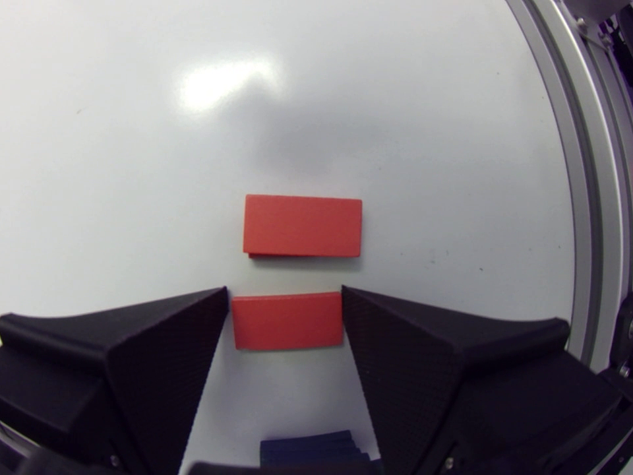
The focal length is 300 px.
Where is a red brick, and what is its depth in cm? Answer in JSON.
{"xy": [287, 320], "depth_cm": 11.4}
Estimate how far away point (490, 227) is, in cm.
11.5
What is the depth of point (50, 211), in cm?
11.7
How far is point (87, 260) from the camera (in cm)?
11.5
